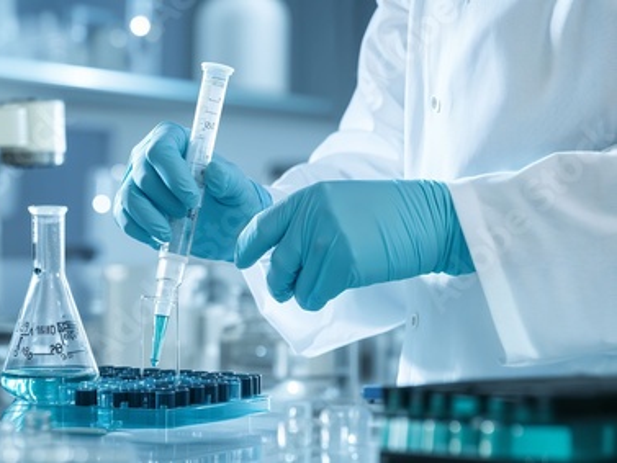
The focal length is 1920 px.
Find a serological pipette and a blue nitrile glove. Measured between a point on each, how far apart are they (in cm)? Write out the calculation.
Serological pipette: at (187, 223), depth ≈ 125.1 cm
Blue nitrile glove: at (354, 238), depth ≈ 115.5 cm
Difference in the image plane ≈ 10.2 cm
Depth difference = 125.1 − 115.5 = 9.6 cm
Total distance = √(difference in the image plane² + depth difference²) = √(10.2² + 9.6²) = 14.0 cm
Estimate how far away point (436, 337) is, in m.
1.308
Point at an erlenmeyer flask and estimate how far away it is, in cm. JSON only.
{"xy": [48, 323], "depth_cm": 119.5}
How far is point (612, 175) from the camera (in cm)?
117.7
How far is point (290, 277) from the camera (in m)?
1.195
